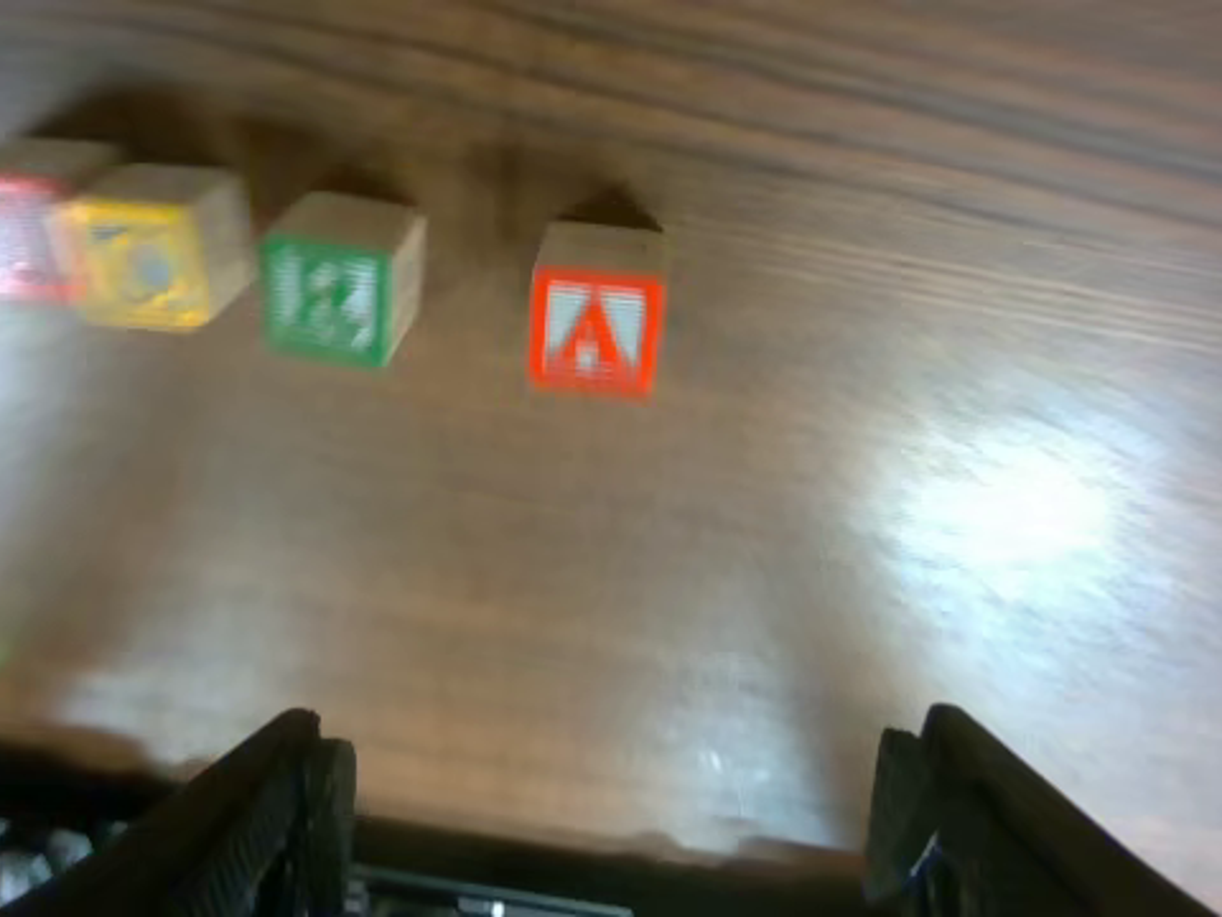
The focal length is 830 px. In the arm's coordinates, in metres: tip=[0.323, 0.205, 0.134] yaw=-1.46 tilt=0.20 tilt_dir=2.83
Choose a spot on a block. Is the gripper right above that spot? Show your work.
Block: at (347, 243)
Spot straight below the gripper: (614, 324)
Error right in the picture: about -0.060 m
Error up in the picture: about 0.016 m
Picture right, in the arm's axes = (cos(yaw), sin(yaw)) = (cos(-1.46), sin(-1.46)) = (0.111, -0.994)
Picture up, in the arm's axes = (-sin(yaw), cos(yaw)) = (0.994, 0.111)
Move = error right * picture right + error up * picture up = -0.060 * (0.111, -0.994) + 0.016 * (0.994, 0.111) = (0.009, 0.061) m
Target = tip + move = (0.323, 0.205) + (0.009, 0.061) = (0.332, 0.266) m
Length of the move = sqrt(0.009^2 + 0.061^2) = 0.062 m
Lined up (within 0.02 m)? 0.062 >= 0.02, so no
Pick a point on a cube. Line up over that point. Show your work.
Cube: at (159, 227)
Spot straight below the gripper: (614, 324)
Error right in the picture: about -0.100 m
Error up in the picture: about 0.020 m
Picture right, in the arm's axes = (cos(yaw), sin(yaw)) = (cos(-1.46), sin(-1.46)) = (0.111, -0.994)
Picture up, in the arm's axes = (-sin(yaw), cos(yaw)) = (0.994, 0.111)
Move = error right * picture right + error up * picture up = -0.100 * (0.111, -0.994) + 0.020 * (0.994, 0.111) = (0.009, 0.102) m
Target = tip + move = (0.323, 0.205) + (0.009, 0.102) = (0.332, 0.307) m
Length of the move = sqrt(0.009^2 + 0.102^2) = 0.102 m
Lined up before moving (within 0.02 m)? 0.102 >= 0.02, so no
